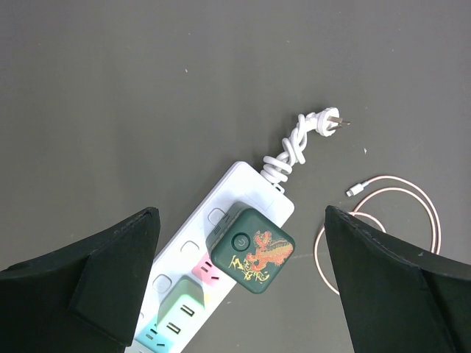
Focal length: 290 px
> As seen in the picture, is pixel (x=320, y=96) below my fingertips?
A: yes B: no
B
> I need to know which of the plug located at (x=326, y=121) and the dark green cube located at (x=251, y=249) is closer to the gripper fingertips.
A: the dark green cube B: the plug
A
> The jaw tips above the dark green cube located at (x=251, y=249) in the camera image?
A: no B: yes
B
